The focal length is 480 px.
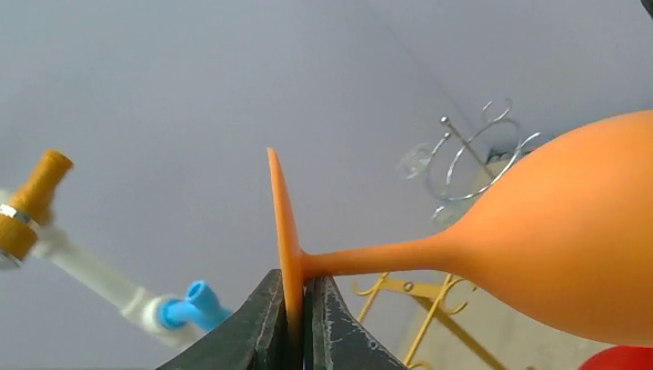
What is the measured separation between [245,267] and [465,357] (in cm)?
37.6

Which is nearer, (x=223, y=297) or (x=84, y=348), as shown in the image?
(x=84, y=348)

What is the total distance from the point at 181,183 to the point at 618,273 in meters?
0.658

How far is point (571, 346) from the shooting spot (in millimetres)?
628

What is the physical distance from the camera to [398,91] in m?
0.982

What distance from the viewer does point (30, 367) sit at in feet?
1.875

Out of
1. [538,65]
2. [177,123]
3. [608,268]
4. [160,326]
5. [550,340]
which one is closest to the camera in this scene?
[608,268]

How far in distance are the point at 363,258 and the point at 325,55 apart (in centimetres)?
79.9

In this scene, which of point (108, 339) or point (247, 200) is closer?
point (108, 339)

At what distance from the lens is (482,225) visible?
0.475 ft

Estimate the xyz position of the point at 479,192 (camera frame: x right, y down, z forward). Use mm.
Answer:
(324, 17, 1011)

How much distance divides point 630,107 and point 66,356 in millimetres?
982

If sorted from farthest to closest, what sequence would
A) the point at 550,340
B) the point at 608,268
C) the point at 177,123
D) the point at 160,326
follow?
1. the point at 177,123
2. the point at 550,340
3. the point at 160,326
4. the point at 608,268

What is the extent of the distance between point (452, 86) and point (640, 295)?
37.38 inches

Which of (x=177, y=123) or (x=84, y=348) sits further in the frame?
(x=177, y=123)

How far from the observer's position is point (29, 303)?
58.5 centimetres

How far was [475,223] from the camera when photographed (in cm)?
14.7

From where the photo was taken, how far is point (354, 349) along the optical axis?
0.277ft

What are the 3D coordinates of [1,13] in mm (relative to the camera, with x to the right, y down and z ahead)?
(-424, -223, 628)

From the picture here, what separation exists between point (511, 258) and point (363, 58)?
85.3 cm

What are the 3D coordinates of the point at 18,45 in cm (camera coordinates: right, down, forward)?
(-40.6, -18.4, 63.2)

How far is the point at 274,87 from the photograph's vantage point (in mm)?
828

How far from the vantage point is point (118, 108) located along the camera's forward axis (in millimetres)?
685
